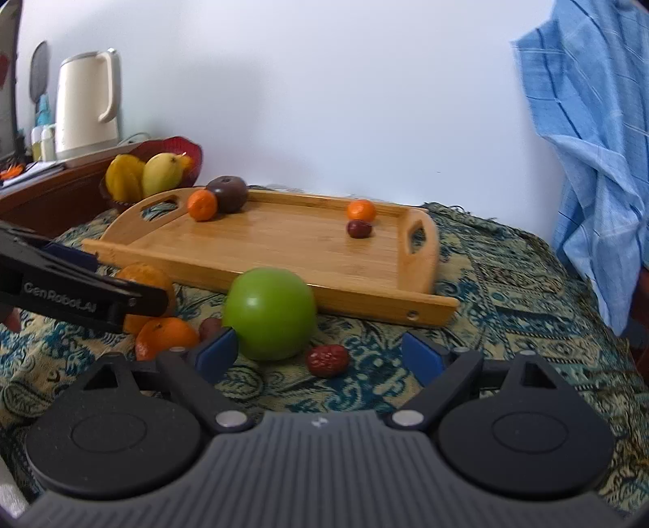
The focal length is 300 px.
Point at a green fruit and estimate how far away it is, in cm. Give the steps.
Position in the image: (269, 308)
Opposite edges: (223, 314), (316, 314)
Apparent span = 316 - 223 = 93 px
Actual span ≈ 5.3 cm
Distance from the camera = focal length × actual span / apparent span = 300 × 5.3 / 93 = 17.1 cm
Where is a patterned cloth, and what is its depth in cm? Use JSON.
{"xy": [519, 297], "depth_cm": 25.8}
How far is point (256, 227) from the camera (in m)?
0.362
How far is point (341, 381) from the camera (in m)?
0.169
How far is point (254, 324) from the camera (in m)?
0.157
